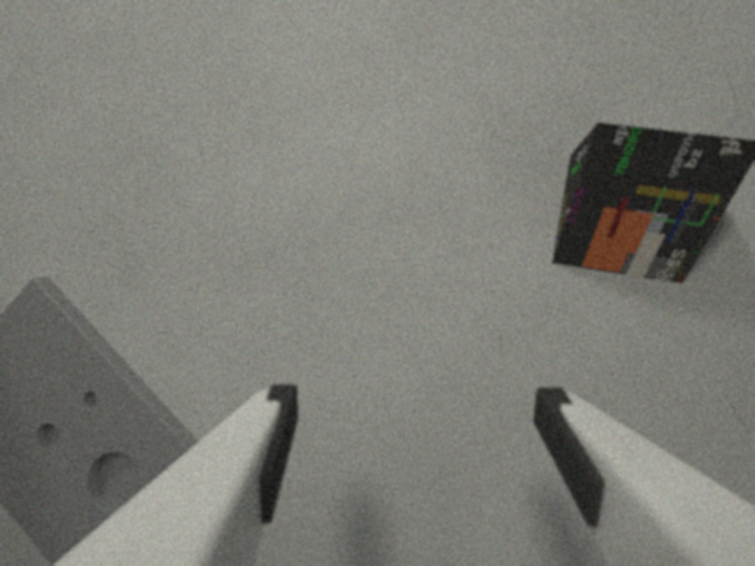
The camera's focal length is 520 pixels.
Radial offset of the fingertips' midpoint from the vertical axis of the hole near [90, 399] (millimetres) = 133
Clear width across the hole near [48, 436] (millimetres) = 10
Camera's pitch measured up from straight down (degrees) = 9
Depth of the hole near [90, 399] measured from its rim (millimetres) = 4
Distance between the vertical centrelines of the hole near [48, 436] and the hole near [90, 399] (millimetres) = 24
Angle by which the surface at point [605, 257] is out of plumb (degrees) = 47
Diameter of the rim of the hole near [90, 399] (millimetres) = 6
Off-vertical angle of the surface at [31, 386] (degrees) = 90
